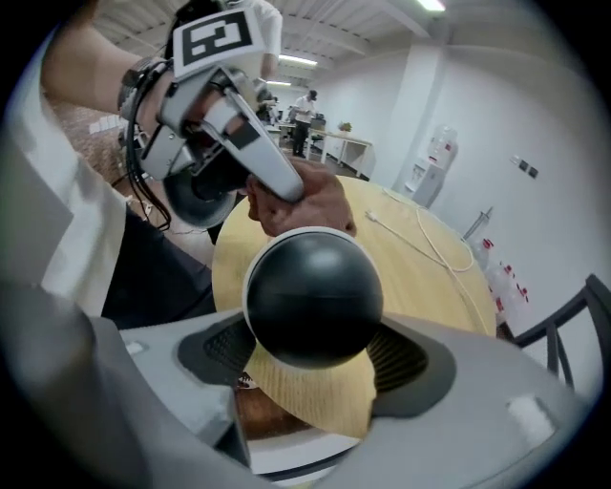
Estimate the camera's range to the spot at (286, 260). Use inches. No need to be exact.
The estimated depth of the spot at (286, 260) from the camera is 3 inches.

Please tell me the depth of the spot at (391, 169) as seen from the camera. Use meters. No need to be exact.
The spot at (391, 169) is at a depth of 1.69 meters.

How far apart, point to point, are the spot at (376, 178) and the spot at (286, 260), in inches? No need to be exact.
Between the spot at (376, 178) and the spot at (286, 260), the distance is 94 inches.

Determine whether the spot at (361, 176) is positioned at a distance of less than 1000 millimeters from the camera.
No.

